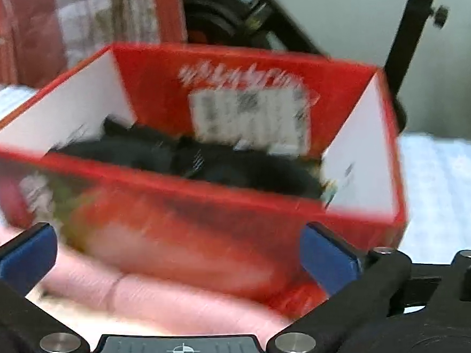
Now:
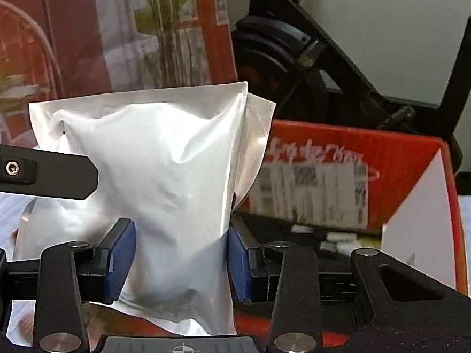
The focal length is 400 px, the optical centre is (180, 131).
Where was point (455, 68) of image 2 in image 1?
[399, 30]
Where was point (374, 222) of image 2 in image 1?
[315, 148]
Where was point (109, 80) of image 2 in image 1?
[61, 35]
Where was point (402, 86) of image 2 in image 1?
[348, 52]
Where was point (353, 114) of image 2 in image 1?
hidden
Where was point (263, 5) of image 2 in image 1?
out of view
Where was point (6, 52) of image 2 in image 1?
out of view
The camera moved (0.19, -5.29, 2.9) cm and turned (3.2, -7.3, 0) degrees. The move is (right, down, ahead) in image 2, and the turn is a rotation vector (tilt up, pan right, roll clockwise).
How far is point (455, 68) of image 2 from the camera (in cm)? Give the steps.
Same point in image 1: (399, 30)
Lens distortion: too large to triangulate
Depth by eye ≈ 74.7 cm
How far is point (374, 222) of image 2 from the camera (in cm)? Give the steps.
Same point in image 1: (315, 148)
Lens distortion: too large to triangulate
Depth by eye ≈ 36.7 cm
